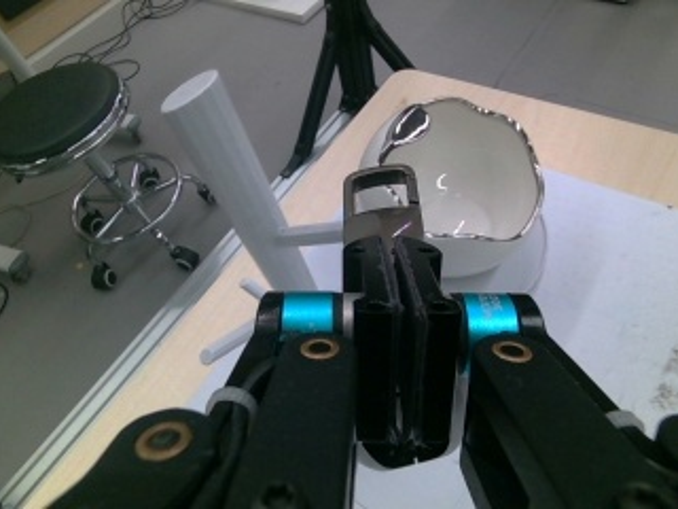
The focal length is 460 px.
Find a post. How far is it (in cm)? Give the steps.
Pixel: (223, 179)
Edges: (173, 90), (298, 245)
Size in the image = sqrt((298 - 173)**2 + (245 - 90)**2) = 199 px
Physical size ~ 6.8 cm
Distance = focal length * physical size / size in the image = 460 * 6.8 / 199 = 15.7 cm
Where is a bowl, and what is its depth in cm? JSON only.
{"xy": [467, 179], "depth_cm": 38.1}
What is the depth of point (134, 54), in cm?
194.4
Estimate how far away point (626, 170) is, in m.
0.430
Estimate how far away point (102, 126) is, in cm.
93.7
